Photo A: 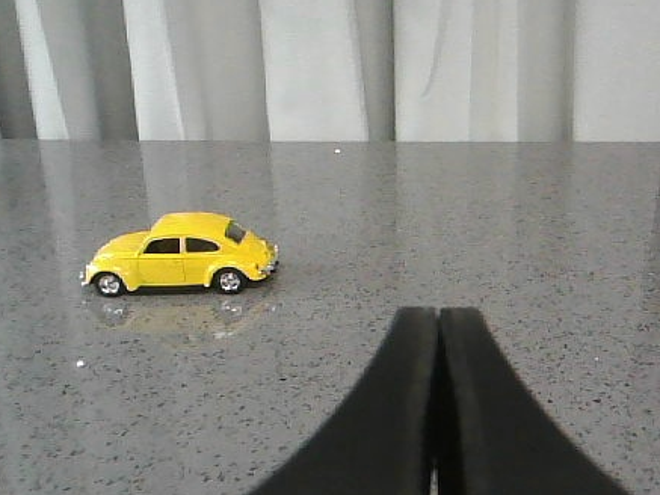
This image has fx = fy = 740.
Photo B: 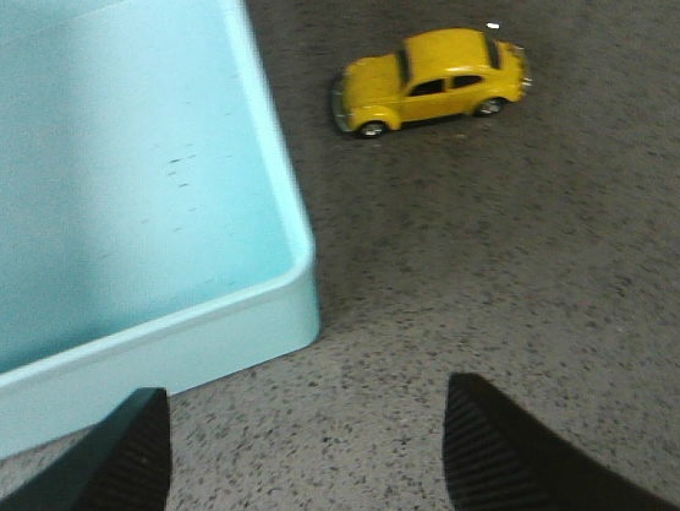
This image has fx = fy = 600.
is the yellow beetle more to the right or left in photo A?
Left
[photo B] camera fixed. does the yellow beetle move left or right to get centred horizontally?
Left
